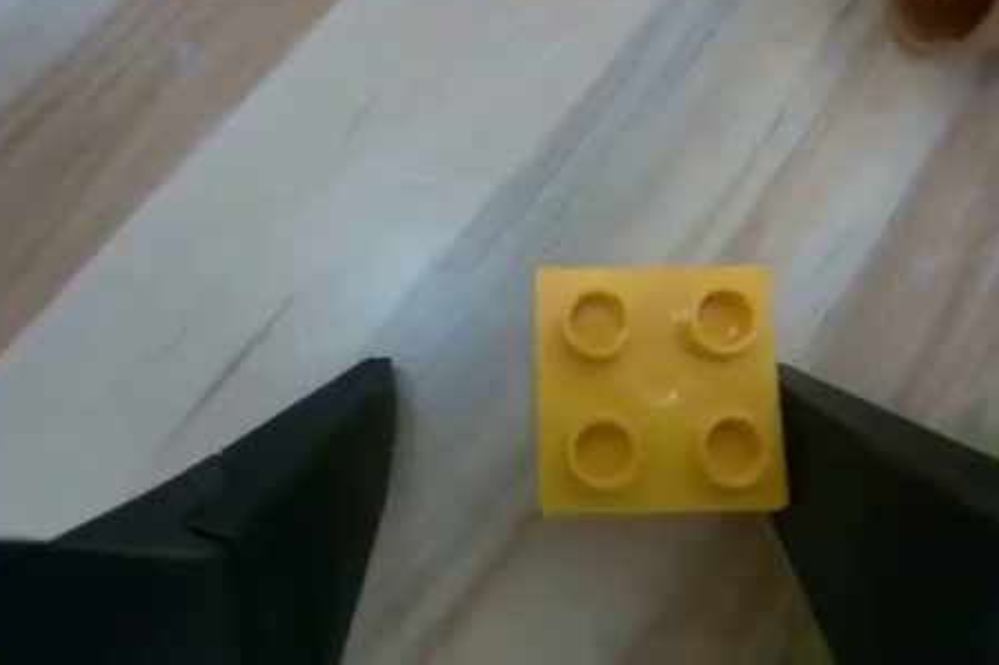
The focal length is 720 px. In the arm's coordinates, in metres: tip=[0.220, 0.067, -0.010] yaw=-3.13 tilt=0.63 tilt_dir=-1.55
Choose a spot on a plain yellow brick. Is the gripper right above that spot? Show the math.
Plain yellow brick: pixel (661, 392)
Spot straight below the gripper: (578, 397)
Error right in the image ~ 0.010 m
Error up in the image ~ -0.001 m
Image right, in the arm's axes = (cos(yaw), sin(yaw)) = (cos(-3.13), sin(-3.13)) = (-1.000, -0.012)
Image up, in the arm's axes = (-sin(yaw), cos(yaw)) = (0.012, -1.000)
Move = error right * image right + error up * image up = 0.010 * (-1.000, -0.012) + (-0.001) * (0.012, -1.000) = (-0.010, 0.001) m
New position = tip + move = (0.220, 0.067) + (-0.010, 0.001) = (0.210, 0.068) m
Distance to move = sqrt((-0.010)**2 + 0.001**2) = 0.010 m
Lined up (within 0.02 m)? 0.010 < 0.02, so yes
